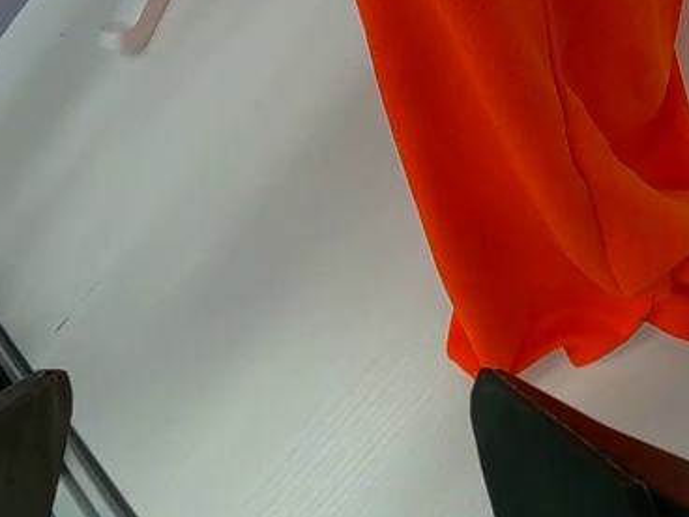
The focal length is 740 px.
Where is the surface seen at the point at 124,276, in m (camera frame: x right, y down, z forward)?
(-0.166, 0.013, 0.539)

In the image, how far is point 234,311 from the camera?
495 millimetres

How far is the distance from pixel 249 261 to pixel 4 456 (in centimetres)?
39.4

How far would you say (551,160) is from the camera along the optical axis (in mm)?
220

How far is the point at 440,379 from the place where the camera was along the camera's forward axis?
0.43 metres

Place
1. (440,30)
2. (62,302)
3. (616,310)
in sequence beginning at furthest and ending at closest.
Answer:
(62,302) → (616,310) → (440,30)

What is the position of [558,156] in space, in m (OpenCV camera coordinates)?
(0.062, -0.030, 0.221)

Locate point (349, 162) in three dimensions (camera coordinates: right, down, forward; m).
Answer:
(0.002, -0.064, 0.495)

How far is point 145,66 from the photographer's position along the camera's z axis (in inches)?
23.24

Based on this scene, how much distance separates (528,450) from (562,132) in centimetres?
12.2

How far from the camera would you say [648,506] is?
3.28 inches

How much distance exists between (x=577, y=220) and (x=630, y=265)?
45mm

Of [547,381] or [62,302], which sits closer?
[547,381]

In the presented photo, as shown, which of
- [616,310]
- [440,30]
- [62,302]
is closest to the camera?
[440,30]

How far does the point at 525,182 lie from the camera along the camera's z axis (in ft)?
0.77

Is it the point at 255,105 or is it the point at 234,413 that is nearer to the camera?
the point at 234,413

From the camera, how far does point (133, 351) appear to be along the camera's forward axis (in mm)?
518

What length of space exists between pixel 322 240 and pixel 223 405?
0.13 m

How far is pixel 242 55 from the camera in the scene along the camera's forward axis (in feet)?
1.82

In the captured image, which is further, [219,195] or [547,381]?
[219,195]

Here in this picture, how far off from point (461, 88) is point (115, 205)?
415 mm

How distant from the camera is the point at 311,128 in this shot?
513 millimetres

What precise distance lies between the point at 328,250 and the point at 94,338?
0.641 feet
